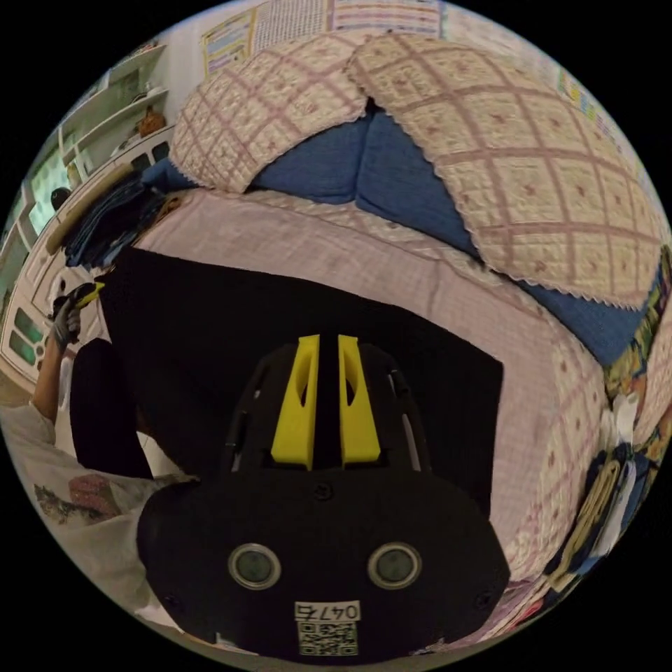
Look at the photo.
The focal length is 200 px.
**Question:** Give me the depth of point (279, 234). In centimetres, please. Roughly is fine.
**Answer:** 52 centimetres

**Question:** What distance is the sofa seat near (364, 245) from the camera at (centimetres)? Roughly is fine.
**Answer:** 50 centimetres

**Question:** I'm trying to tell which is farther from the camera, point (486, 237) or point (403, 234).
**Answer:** Point (403, 234)

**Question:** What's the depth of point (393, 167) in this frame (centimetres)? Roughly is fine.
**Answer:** 41 centimetres

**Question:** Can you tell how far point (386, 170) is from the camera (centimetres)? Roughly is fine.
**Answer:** 43 centimetres

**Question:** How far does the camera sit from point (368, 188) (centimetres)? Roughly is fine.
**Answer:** 52 centimetres

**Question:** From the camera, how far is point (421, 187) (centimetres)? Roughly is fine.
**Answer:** 40 centimetres

